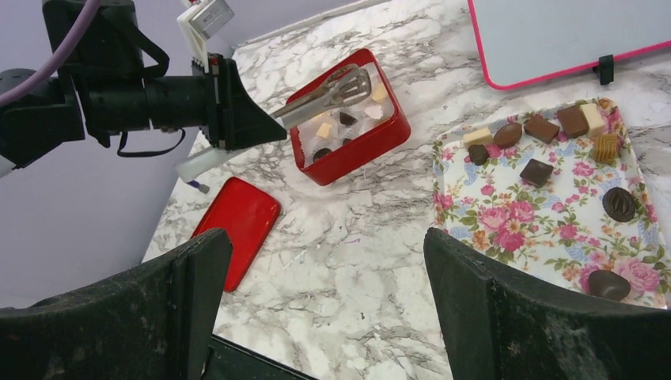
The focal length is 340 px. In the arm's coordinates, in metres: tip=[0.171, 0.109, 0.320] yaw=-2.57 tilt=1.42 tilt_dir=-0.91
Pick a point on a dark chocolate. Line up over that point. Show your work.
Dark chocolate: pixel (541, 130)
Spot straight below the gripper: (476, 328)
Error right in the picture ≈ 0.124 m
Error up in the picture ≈ 0.214 m
Picture right, in the arm's axes = (cos(yaw), sin(yaw)) = (cos(-2.57), sin(-2.57)) = (-0.841, -0.541)
Picture up, in the arm's axes = (-sin(yaw), cos(yaw)) = (0.541, -0.841)
Move = error right × picture right + error up × picture up = 0.124 × (-0.841, -0.541) + 0.214 × (0.541, -0.841) = (0.011, -0.247) m
Target = tip + move = (0.171, 0.109) + (0.011, -0.247) = (0.182, -0.138) m
Length of the move = √(0.011² + (-0.247)²) = 0.247 m
Lined up to begin with (within 0.02 m)? 0.247 ≥ 0.02, so no
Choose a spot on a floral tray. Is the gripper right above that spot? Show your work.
Floral tray: pixel (544, 229)
Spot straight below the gripper: (476, 328)
Error right in the picture ≈ 0.094 m
Error up in the picture ≈ 0.096 m
Picture right, in the arm's axes = (cos(yaw), sin(yaw)) = (cos(-2.57), sin(-2.57)) = (-0.841, -0.541)
Picture up, in the arm's axes = (-sin(yaw), cos(yaw)) = (0.541, -0.841)
Move = error right × picture right + error up × picture up = 0.094 × (-0.841, -0.541) + 0.096 × (0.541, -0.841) = (-0.027, -0.132) m
Target = tip + move = (0.171, 0.109) + (-0.027, -0.132) = (0.144, -0.023) m
Length of the move = √((-0.027)² + (-0.132)²) = 0.135 m
Lined up (within 0.02 m)? 0.135 ≥ 0.02, so no
